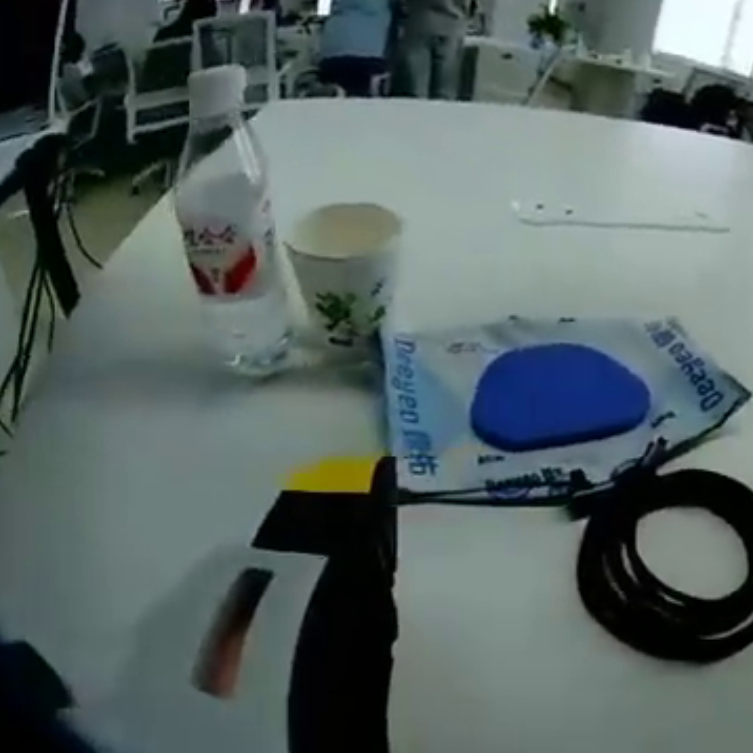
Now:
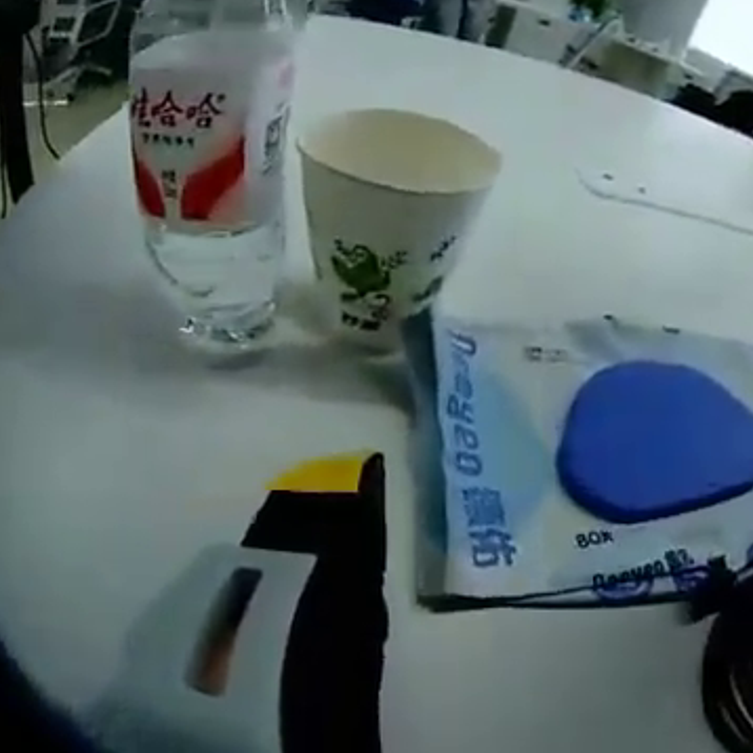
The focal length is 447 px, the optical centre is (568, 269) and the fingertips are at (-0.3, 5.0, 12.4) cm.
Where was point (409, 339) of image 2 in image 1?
[371, 348]
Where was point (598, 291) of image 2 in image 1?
[518, 298]
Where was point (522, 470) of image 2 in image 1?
[445, 419]
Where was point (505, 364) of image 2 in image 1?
[436, 356]
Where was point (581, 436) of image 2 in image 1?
[487, 398]
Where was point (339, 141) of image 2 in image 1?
[307, 233]
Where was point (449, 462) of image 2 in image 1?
[394, 415]
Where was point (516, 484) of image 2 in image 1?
[440, 428]
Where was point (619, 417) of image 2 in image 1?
[517, 384]
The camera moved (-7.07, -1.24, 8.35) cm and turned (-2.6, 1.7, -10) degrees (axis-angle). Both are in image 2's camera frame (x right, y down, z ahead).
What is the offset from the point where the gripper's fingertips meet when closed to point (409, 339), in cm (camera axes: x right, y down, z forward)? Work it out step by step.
Match in image 1: (371, 348)
Lens distortion: too large to triangulate
Depth by eye ≈ 16.4 cm
Right of the camera ≈ -6.2 cm
Down from the camera ≈ 2.7 cm
From the fingertips = (right, down, depth) - fingertips = (-6.2, 2.7, 16.4) - (-0.3, 5.0, 12.4) = (-5.9, -2.3, 4.0) cm
Between the fingers? no
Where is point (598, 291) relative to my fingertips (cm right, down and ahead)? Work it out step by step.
Match in image 1: (518, 298)
Lens distortion: small
With the camera's turn undone = (518, 298) rotated by (2.6, -1.7, 10) degrees = (502, 268)
Shift in x = 502 - 598 = -96 px
Pixels from centre = 502 - 568 = -66 px
Depth = (focal length × move right - pixels from centre × move ahead) / shift = (447 × (-7.07) - (-66) × 8.35) / (-96) = (-3160.29 - (-551.1)) / (-96) = -2609.19 / (-96) = 27.2 cm
Right of the camera = (x - centre x) × depth / focal length = (598 - 568) × 27.2 / 447 = 1.8 cm
Down from the camera = (y - centre y) × depth / focal length = (291 - 269) × 27.2 / 447 = 1.3 cm
From the fingertips = (right, down, depth) - fingertips = (1.8, 1.3, 27.2) - (-0.3, 5.0, 12.4) = (2.1, -3.7, 14.8) cm
Between the fingers? no
